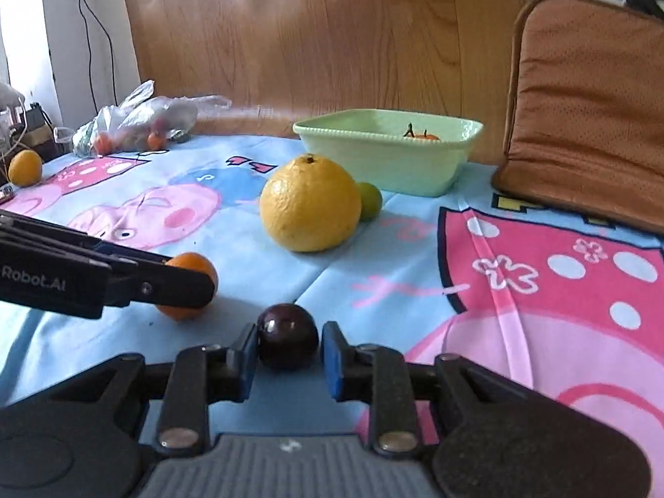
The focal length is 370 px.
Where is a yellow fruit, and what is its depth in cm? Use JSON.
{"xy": [309, 204], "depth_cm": 21.3}
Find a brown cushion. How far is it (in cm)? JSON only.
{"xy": [599, 137], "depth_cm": 30.2}
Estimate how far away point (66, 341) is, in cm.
18.3
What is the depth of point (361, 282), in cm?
20.4
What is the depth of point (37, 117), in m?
0.679
